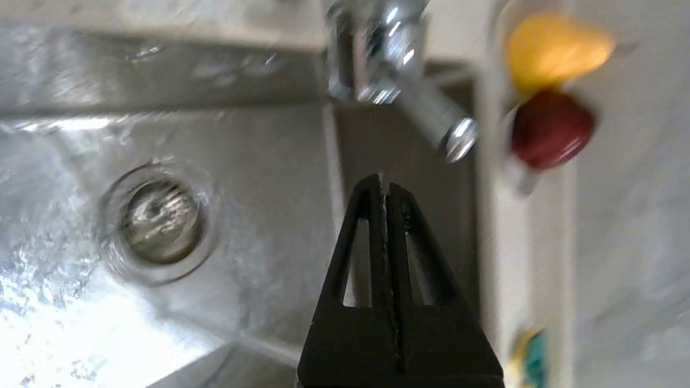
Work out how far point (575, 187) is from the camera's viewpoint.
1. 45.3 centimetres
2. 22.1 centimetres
1
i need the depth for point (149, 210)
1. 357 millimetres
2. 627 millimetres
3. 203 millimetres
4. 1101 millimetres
1
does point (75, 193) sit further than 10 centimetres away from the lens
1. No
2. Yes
2
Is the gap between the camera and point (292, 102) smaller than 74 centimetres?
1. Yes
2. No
1
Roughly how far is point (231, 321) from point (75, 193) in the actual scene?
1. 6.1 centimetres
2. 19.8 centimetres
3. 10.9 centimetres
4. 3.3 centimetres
2
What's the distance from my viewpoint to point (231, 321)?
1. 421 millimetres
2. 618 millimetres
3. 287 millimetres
1
